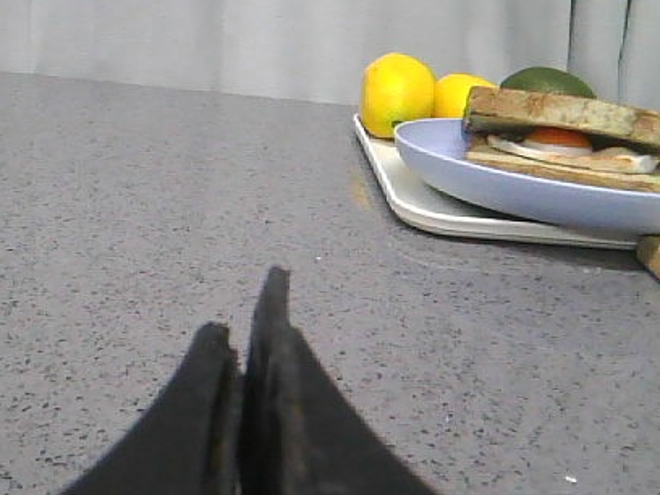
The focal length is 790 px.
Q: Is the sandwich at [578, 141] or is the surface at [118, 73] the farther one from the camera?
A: the surface at [118, 73]
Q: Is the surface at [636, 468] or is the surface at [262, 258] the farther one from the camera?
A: the surface at [262, 258]
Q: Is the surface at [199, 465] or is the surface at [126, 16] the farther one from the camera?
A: the surface at [126, 16]
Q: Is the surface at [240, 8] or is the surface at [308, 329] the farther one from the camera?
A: the surface at [240, 8]
